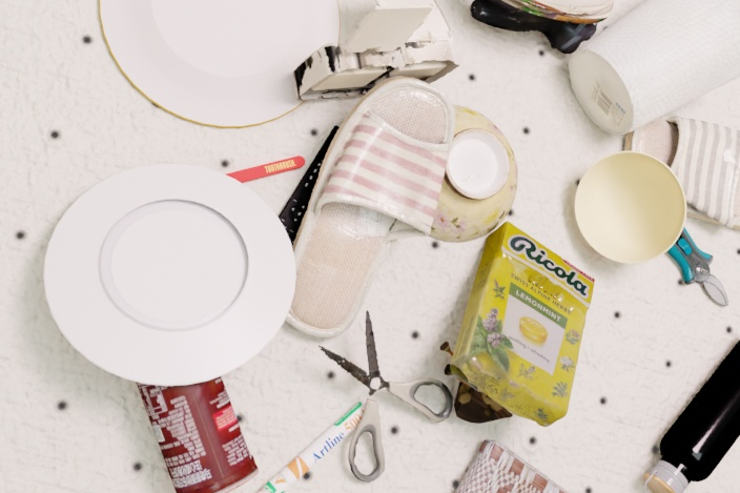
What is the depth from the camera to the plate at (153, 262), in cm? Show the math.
Edge pixels: (42, 275), (296, 275)
True span parallel to the image plane ≈ 21.8 cm
Span in the image = 296 - 42 = 254 px
Focal length ≈ 960 px
Depth = focal length × true span / span in the image = 960 × 21.8 / 254 = 82.4 cm
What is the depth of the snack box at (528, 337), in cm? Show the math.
Edge pixels: (557, 253), (493, 411)
True span parallel to the image plane ≈ 16.6 cm
Span in the image = √((557 - 493)² + (411 - 253)²) = 170 px
Depth = focal length × true span / span in the image = 960 × 16.6 / 170 = 93.7 cm
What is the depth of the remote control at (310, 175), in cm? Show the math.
Edge pixels: (336, 124), (291, 241)
True span parallel to the image plane ≈ 12.1 cm
Span in the image = √((336 - 291)² + (241 - 124)²) = 125 px
Depth = focal length × true span / span in the image = 960 × 12.1 / 125 = 92.9 cm
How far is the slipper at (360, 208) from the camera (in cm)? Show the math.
Edge pixels: (416, 78), (327, 338)
True span parallel to the image plane ≈ 25.6 cm
Span in the image = √((416 - 327)² + (338 - 78)²) = 275 px
Depth = focal length × true span / span in the image = 960 × 25.6 / 275 = 89.4 cm
